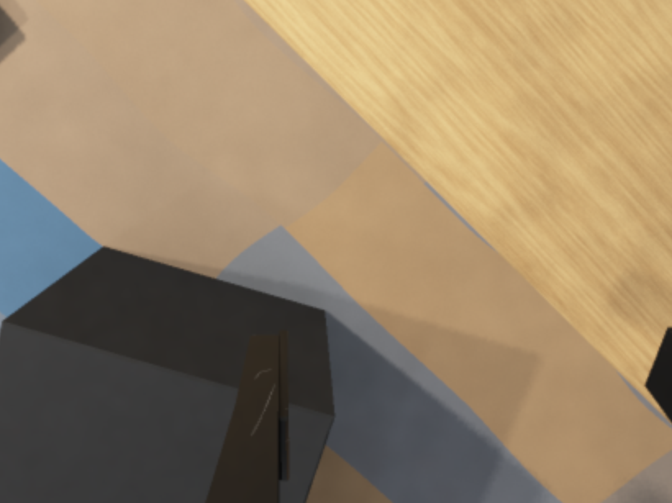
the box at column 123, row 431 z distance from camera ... 6.3in.
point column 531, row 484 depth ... 10.5in.
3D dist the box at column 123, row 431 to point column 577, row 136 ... 7.5in.
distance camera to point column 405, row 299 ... 9.6in.
